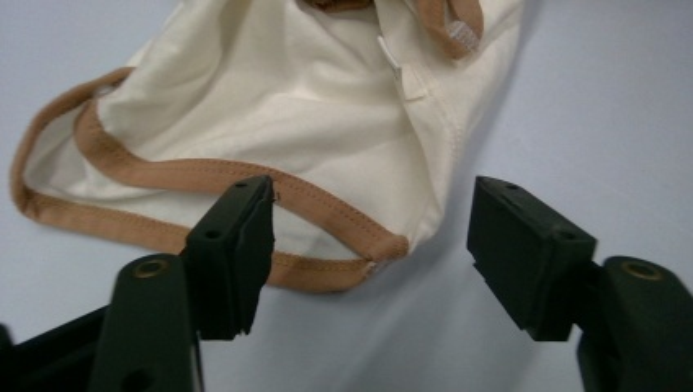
Q: The spot at pixel x=621, y=118 to the spot at pixel x=196, y=159, how far (centimeters)? Just the number.
A: 15.8
Q: The spot at pixel x=422, y=170 to the spot at pixel x=362, y=121, how far (centimeters)? Just the number.
A: 2.6
Q: The spot at pixel x=527, y=106 to the spot at pixel x=450, y=374, how far (centimeters)? Just the number.
A: 10.3
Q: Let me know the depth of the spot at pixel x=196, y=159. Measure in centimeters. Just the number.
A: 12.0
Q: How far off is the spot at pixel x=422, y=170 from whoever took this picture (centimeters)? Just the number.
A: 11.3
Q: How far away does the spot at pixel x=621, y=118 sit from the point where this was shot (centimeters)? Just the number.
A: 13.5
Q: The spot at pixel x=527, y=106 — depth (centimeters)? Just the number.
A: 14.0
Q: distance from camera to the spot at pixel x=597, y=226 (centimeters)? Just the number.
A: 11.9
